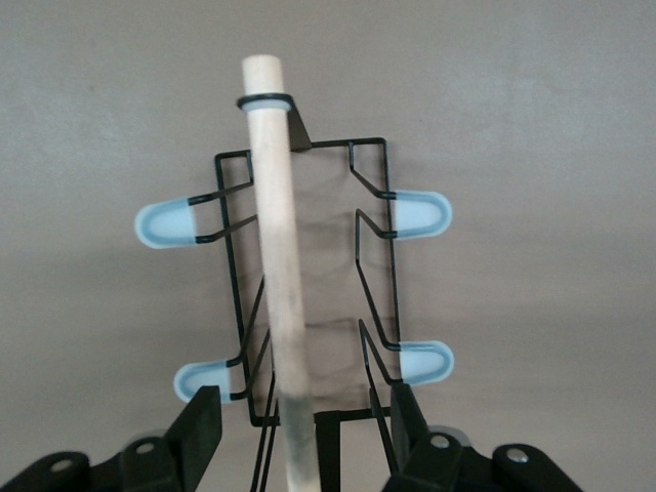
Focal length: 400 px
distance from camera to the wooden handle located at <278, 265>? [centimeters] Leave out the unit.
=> 14.0
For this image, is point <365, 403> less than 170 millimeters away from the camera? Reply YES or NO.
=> NO
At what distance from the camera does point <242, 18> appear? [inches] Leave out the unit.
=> 11.5
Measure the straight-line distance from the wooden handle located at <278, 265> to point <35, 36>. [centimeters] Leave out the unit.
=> 30.3
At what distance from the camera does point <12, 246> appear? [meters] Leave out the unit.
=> 0.320
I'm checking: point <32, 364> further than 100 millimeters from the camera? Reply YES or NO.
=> YES
